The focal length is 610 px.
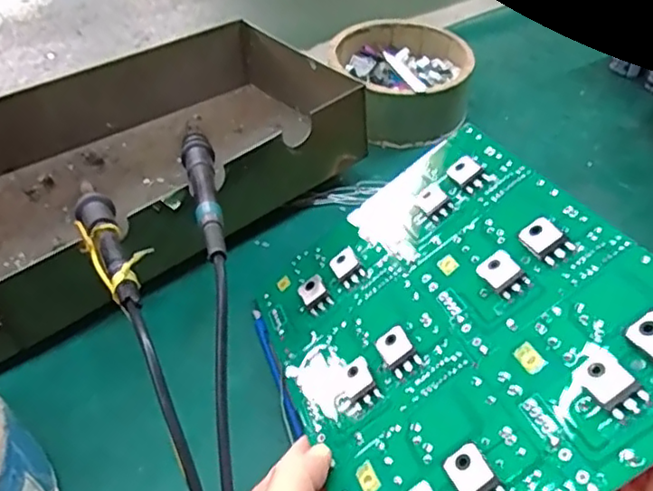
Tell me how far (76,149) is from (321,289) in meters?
0.261

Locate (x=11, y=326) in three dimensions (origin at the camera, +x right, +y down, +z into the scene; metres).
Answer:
(-0.174, 0.045, 0.339)

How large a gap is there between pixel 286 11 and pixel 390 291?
523 millimetres

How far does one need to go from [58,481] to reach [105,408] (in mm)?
43

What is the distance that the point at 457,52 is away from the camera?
53.5 cm

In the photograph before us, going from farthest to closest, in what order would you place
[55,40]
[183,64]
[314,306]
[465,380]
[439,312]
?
[55,40] > [183,64] > [314,306] > [439,312] > [465,380]

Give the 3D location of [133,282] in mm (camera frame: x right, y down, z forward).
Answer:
(-91, 17, 288)

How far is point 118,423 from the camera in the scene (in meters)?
0.328

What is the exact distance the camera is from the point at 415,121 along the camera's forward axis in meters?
0.499

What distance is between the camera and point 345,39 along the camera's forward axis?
54.3 centimetres

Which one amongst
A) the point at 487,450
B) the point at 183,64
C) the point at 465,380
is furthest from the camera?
the point at 183,64

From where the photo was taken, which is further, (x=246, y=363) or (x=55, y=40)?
(x=55, y=40)

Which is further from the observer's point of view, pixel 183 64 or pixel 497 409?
pixel 183 64

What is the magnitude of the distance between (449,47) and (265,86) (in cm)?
16.8

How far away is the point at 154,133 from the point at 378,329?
0.955 ft

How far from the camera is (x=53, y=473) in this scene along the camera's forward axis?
0.302 m

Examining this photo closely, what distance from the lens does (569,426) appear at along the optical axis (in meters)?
0.220

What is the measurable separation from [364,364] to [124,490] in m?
0.138

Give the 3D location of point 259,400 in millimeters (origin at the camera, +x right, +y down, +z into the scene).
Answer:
(-38, 88, 348)

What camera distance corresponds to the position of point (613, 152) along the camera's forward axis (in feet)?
1.666

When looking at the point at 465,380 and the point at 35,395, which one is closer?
the point at 465,380

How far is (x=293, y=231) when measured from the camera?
1.458 feet

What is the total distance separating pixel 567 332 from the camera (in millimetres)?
244
